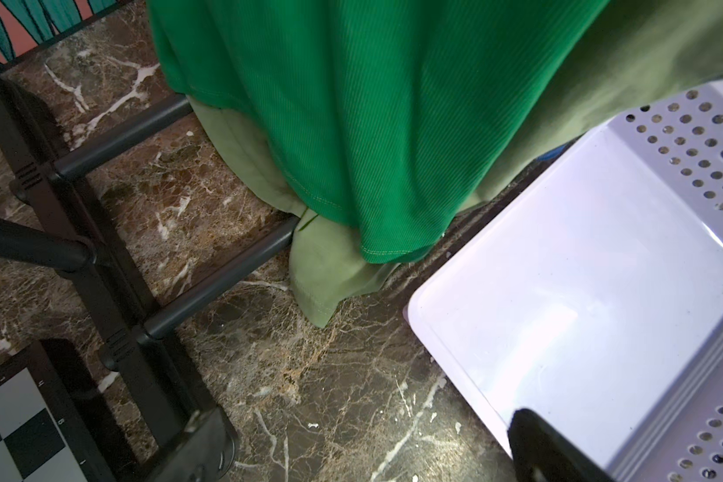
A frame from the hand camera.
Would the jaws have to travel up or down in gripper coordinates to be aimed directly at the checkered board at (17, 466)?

down

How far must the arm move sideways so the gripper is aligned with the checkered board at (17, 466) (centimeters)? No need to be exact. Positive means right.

-25

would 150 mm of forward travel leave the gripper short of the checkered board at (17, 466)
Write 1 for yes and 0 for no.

0

